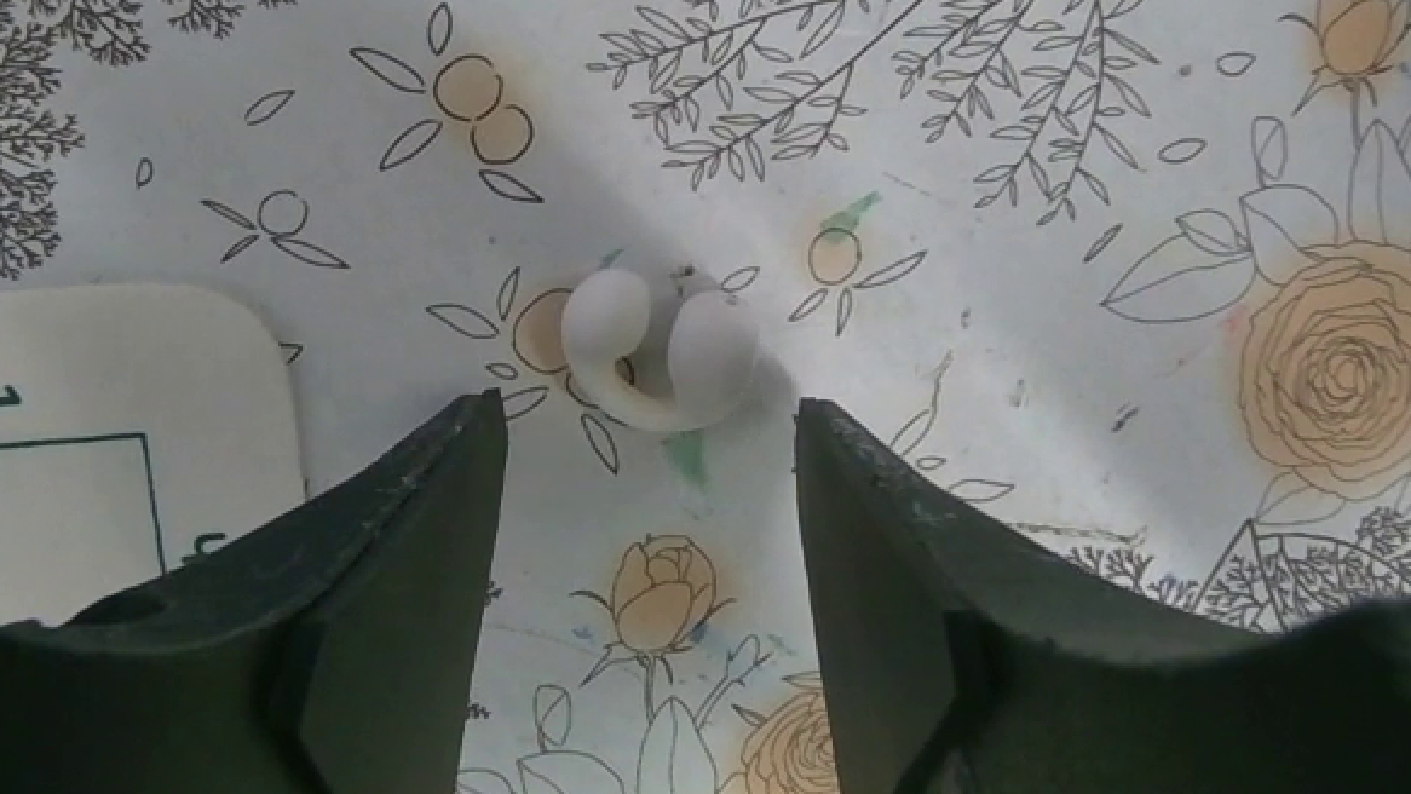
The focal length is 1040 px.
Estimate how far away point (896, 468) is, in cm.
11.4
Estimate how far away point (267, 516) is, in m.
0.150
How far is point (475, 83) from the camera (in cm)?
14.7
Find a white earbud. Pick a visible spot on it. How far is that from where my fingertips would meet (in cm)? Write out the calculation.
Where the fingertips would meet: pixel (645, 423), depth ≈ 14.9 cm
White earbud: pixel (710, 354), depth ≈ 15.1 cm
Forward = object depth - fingertip depth = 15.1 - 14.9 = 0.2 cm
Right of the fingertips ≈ 0.9 cm
Down from the fingertips ≈ -1.0 cm
Straight-line distance = √(forward² + right² + down²) = √(0.2² + 0.9² + (-1.0)²) = 1.4 cm
